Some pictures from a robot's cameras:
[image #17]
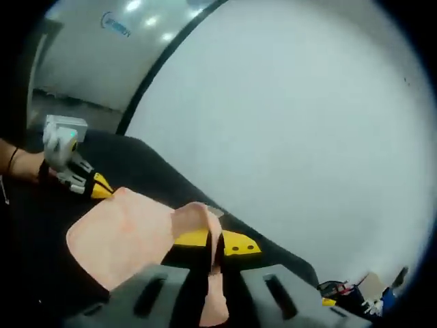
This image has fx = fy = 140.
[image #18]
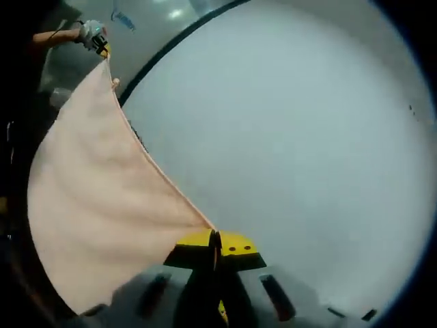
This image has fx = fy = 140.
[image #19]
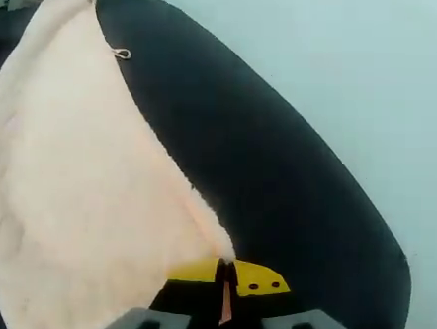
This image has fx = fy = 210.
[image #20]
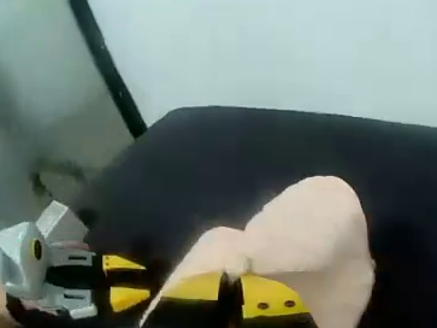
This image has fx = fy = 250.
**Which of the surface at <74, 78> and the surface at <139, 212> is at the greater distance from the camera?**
surface at <74, 78>

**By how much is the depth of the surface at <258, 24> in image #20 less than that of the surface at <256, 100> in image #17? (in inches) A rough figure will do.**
6

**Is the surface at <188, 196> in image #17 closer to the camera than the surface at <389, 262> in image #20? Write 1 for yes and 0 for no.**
0

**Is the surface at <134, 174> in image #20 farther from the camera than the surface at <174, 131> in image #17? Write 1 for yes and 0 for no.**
0

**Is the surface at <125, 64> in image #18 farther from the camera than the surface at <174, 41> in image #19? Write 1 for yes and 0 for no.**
1

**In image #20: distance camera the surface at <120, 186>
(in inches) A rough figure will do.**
20

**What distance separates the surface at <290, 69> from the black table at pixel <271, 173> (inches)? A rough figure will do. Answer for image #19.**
11

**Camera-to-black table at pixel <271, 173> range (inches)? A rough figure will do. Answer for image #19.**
9

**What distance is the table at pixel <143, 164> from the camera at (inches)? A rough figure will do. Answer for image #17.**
22

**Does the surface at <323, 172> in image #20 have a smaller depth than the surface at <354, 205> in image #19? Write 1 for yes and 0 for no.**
0

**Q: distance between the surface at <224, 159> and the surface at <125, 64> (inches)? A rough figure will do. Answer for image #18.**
39

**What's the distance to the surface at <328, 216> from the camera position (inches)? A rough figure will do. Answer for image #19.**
9

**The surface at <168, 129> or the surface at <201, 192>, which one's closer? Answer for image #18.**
surface at <201, 192>

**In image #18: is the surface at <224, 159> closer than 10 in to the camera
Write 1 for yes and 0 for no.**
0

